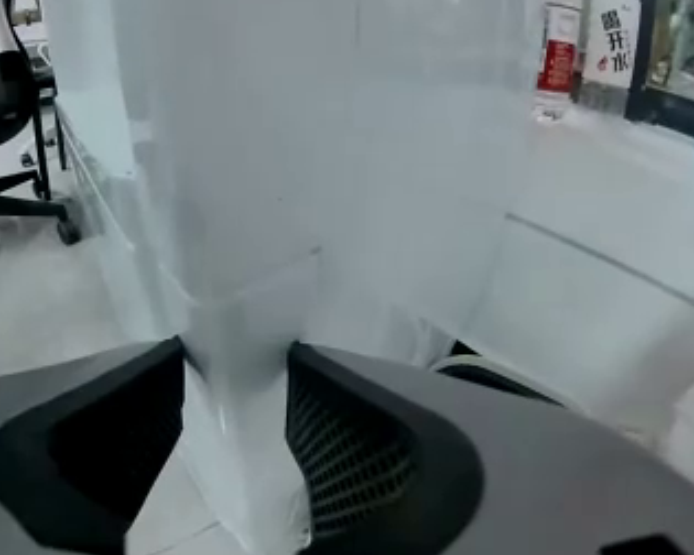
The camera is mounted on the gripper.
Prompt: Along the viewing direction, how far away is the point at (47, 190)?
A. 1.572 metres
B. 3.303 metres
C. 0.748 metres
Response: C

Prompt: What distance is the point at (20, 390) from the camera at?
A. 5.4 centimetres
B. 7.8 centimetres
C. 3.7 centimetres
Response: A

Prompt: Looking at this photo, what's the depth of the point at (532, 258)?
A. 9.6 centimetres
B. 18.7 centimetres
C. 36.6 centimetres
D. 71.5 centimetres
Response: C

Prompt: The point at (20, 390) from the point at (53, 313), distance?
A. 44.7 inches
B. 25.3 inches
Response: B

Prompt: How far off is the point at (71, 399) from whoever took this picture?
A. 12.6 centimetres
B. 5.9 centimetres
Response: B

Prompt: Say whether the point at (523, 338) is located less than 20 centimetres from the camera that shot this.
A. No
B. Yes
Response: A

